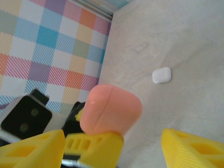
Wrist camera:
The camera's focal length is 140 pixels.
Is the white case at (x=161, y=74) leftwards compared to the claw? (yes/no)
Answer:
No.
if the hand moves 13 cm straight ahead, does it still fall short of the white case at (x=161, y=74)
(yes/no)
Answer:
Yes.
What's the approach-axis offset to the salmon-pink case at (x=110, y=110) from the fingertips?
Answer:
Along where the gripper points, the separation between its tips and the salmon-pink case at (x=110, y=110) is 1.4 cm.
